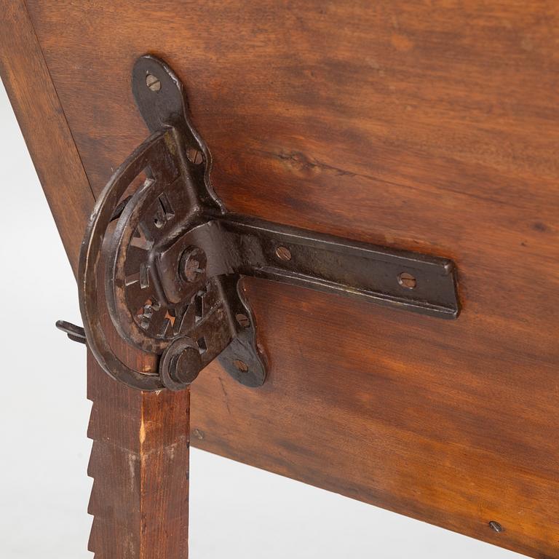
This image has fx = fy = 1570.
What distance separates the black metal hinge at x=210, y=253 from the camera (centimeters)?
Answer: 74.5 cm
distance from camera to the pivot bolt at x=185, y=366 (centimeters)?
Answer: 74.8 cm
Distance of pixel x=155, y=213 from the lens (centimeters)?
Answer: 72.0 cm
